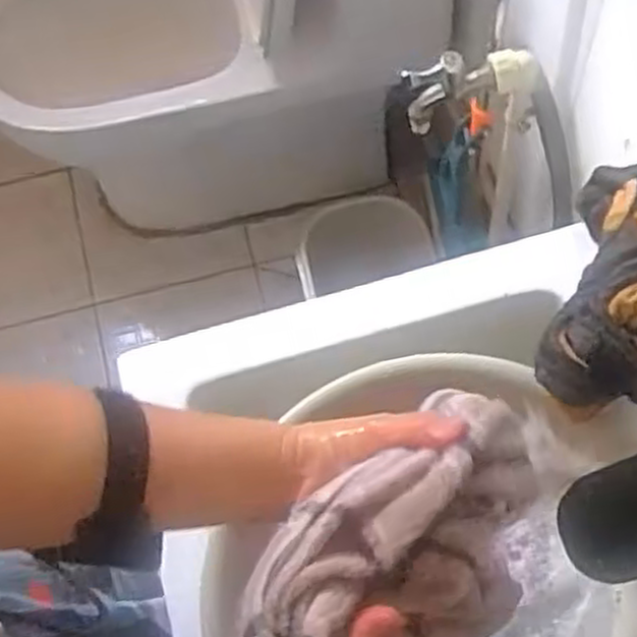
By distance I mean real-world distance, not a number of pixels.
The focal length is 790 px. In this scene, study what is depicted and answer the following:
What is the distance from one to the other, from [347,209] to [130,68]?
1.314 ft

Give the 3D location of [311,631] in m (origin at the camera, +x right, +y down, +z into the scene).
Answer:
(-0.003, 0.152, 0.370)

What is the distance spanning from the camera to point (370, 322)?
62.4cm

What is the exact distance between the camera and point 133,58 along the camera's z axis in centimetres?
136.5

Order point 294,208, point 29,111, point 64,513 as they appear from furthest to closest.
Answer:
point 294,208, point 29,111, point 64,513

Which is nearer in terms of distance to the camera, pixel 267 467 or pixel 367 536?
pixel 367 536

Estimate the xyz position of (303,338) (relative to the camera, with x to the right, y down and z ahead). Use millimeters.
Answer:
(-10, 17, 625)

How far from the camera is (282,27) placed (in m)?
1.12

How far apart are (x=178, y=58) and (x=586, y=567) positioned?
120.8 centimetres

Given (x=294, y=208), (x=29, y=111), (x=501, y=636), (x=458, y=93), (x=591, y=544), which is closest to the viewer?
(x=591, y=544)

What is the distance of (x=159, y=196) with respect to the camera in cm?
162.2

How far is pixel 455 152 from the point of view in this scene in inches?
40.57

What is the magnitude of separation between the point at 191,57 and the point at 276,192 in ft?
0.99

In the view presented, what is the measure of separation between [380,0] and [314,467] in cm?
80.3

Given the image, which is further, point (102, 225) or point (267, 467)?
point (102, 225)

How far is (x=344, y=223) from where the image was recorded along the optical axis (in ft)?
4.68

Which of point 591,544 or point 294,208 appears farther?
point 294,208

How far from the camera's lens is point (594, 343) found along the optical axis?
0.52 m

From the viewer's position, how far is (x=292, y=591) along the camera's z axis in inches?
14.98

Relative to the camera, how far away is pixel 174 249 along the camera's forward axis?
1.62 m

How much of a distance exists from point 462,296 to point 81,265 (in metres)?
1.16

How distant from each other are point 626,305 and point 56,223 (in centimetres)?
133.2

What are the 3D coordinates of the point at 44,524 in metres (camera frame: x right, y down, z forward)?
(-0.129, 0.099, 0.384)
